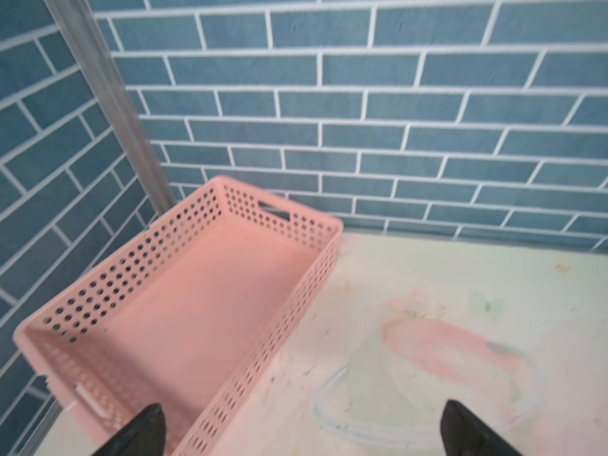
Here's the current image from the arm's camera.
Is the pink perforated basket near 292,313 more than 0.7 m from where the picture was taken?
Nope.
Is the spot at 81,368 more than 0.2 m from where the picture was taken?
Yep.
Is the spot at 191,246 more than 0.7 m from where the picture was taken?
Nope.
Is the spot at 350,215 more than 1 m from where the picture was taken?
Nope.
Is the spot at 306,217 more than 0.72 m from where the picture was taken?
Nope.
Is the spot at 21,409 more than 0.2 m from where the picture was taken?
Yep.
